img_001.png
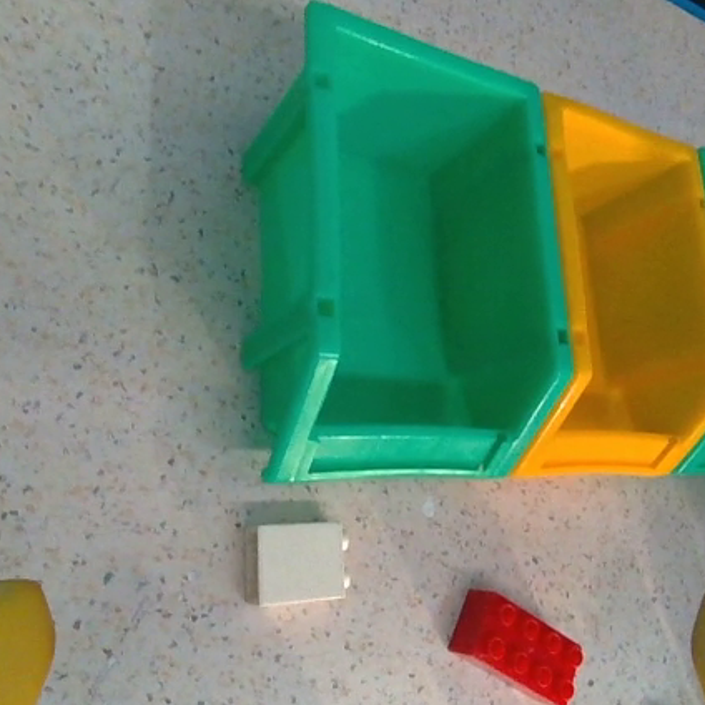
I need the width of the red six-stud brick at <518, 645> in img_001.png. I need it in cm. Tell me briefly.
About 3.2 centimetres, judging by the image.
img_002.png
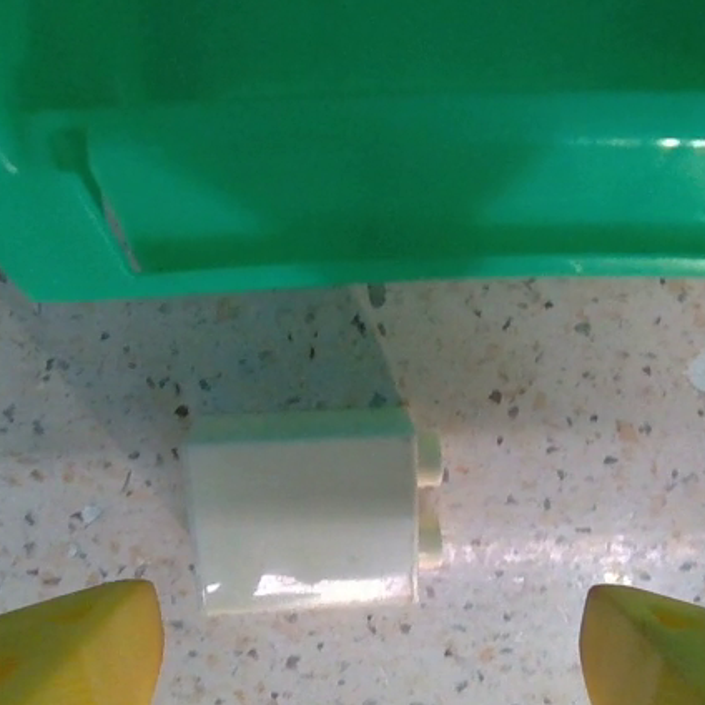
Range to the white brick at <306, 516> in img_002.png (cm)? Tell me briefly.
That's 10.8 centimetres.
